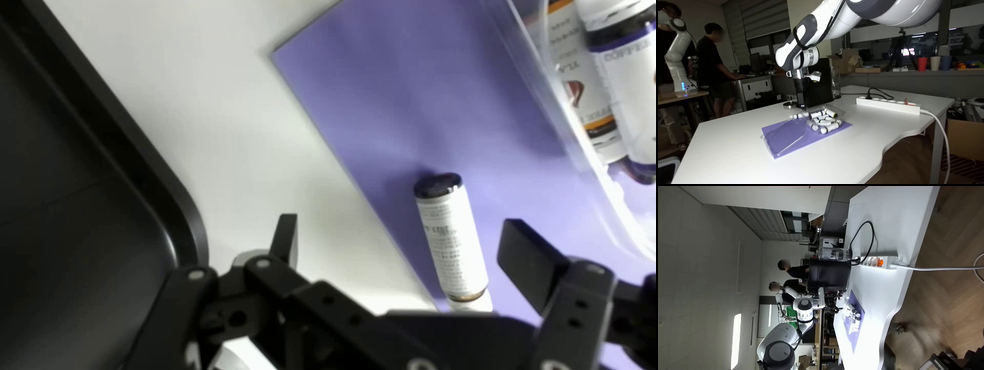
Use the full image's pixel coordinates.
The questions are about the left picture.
**Question:** Can I get the width of the white-labelled vial at (453, 242)?
**Answer:** 2.3 cm

**Question:** What's the real length of the white-labelled vial at (453, 242), longest dimension?
1: 2.9 cm
2: 6.6 cm
3: 4.4 cm
4: 1.9 cm
**Answer:** 2

**Question:** Depth reading at the white-labelled vial at (453, 242)?
1: 75.7 cm
2: 36.9 cm
3: 18.0 cm
4: 155.2 cm
**Answer:** 3

**Question:** I want to know how far the purple sheet at (359, 92) is from the camera.
1: 8.5 cm
2: 18.2 cm
**Answer:** 2

